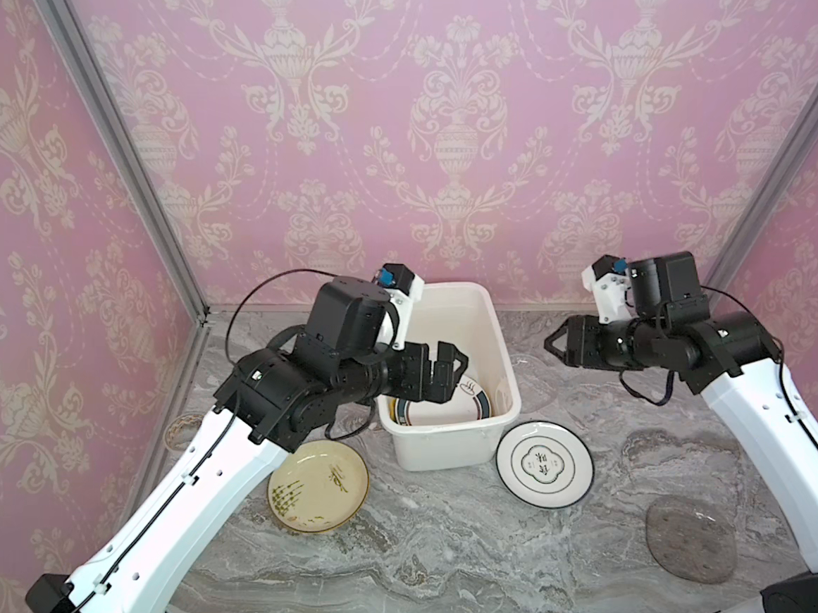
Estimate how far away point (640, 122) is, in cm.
92.9
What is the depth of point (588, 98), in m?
0.90
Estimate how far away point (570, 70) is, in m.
0.86
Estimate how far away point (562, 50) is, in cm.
83.4
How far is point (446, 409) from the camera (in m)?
1.02
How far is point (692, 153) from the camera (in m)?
0.97
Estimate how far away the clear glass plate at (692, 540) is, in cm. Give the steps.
Endpoints: (646, 540), (737, 540)
True size: about 15.0 cm
Size in pixels = 737 - 646 = 91 px
Focal length: about 520 px
Depth = focal length * true size / size in pixels = 520 * 15.0 / 91 = 85.7 cm
